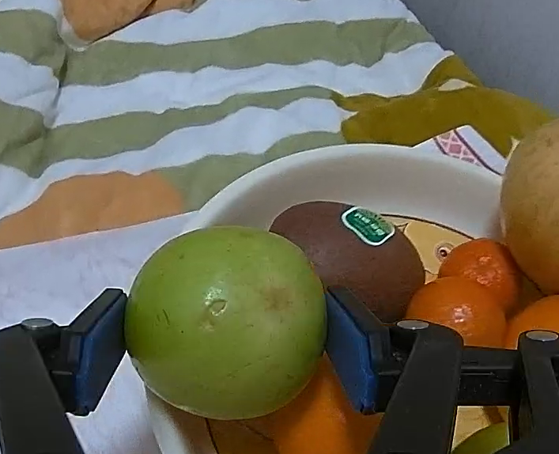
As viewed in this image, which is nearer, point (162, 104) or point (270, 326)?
point (270, 326)

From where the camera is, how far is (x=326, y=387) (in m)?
0.164

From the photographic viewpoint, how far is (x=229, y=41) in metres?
0.681

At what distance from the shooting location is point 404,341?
11.5 centimetres

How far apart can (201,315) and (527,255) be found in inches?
5.27

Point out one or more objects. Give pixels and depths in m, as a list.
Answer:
- green fruit (225,323): 0.127 m
- kiwi (346,257): 0.204 m

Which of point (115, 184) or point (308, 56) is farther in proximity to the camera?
point (308, 56)

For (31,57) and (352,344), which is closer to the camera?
(352,344)

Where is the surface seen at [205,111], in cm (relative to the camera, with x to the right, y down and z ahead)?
(-7.3, -11.3, 57.5)

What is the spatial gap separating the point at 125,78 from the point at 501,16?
1.857 feet

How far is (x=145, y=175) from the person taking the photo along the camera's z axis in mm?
471

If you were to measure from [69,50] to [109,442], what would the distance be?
1.827 ft

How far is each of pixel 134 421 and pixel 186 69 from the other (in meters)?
0.515

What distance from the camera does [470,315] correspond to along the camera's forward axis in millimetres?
194

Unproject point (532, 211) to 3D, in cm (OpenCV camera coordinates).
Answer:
(9.1, -0.4, 19.8)

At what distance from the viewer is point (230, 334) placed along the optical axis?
0.127 m

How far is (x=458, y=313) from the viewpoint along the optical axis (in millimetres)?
193

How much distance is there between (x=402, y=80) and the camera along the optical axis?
0.655 m
